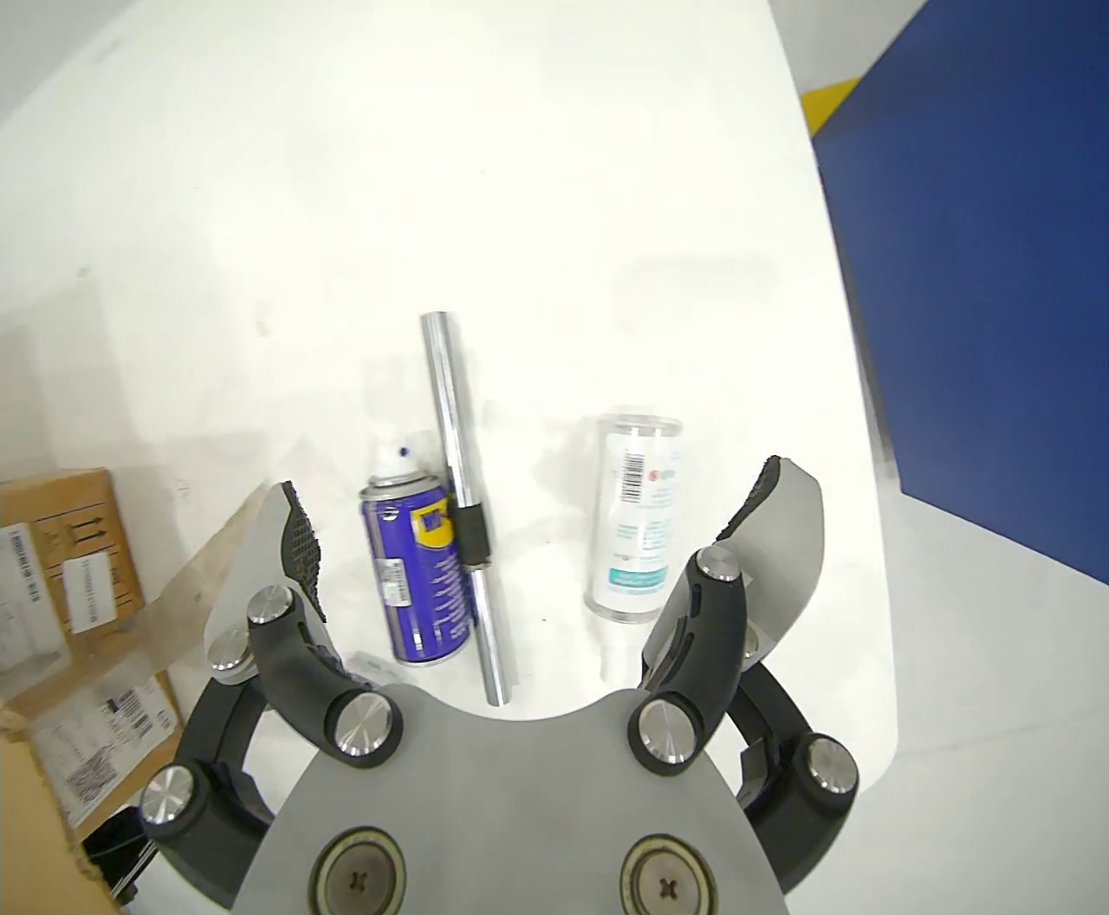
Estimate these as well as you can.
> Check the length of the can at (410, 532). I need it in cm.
9.8
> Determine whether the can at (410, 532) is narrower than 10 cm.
Yep.
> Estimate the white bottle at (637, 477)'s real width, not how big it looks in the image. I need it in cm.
3.6
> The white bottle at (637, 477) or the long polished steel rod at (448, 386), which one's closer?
white bottle
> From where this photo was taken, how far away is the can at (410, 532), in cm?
20.6
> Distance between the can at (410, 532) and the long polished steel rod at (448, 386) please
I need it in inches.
3.0
